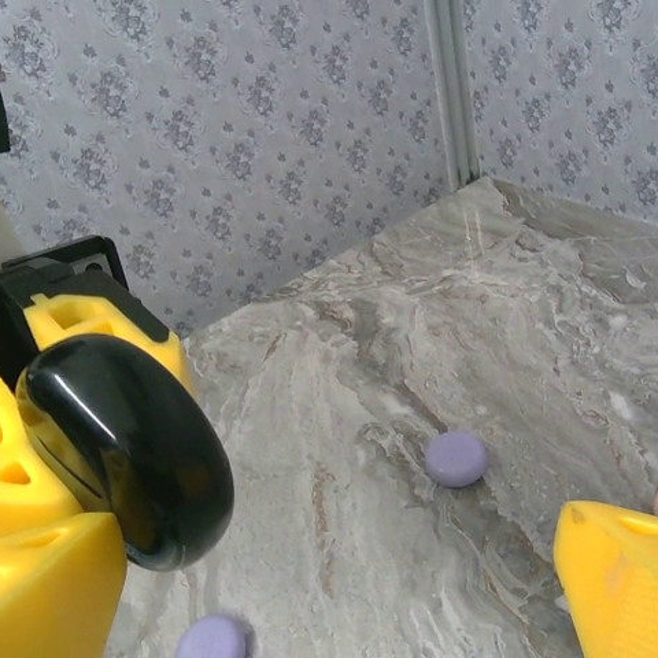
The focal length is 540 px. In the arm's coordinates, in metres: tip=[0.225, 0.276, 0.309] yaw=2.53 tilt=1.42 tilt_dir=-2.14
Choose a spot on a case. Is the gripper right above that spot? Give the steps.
Case: pixel (133, 446)
Going straight down, the gripper lands: below the image
Error right in the image ≈ -0.025 m
Error up in the image ≈ -0.001 m
Image right, in the arm's axes = (cos(yaw), sin(yaw)) = (cos(2.53), sin(2.53)) = (-0.819, 0.574)
Image up, in the arm's axes = (-sin(yaw), cos(yaw)) = (-0.574, -0.819)
Move = error right × image right + error up × image up = -0.025 × (-0.819, 0.574) + (-0.001) × (-0.574, -0.819) = (0.021, -0.014) m
Target = tip + move = (0.225, 0.276) + (0.021, -0.014) = (0.246, 0.262) m
Length of the move = √(0.021² + (-0.014)²) = 0.025 m
Lined up (within 0.02 m)? 0.025 ≥ 0.02, so no
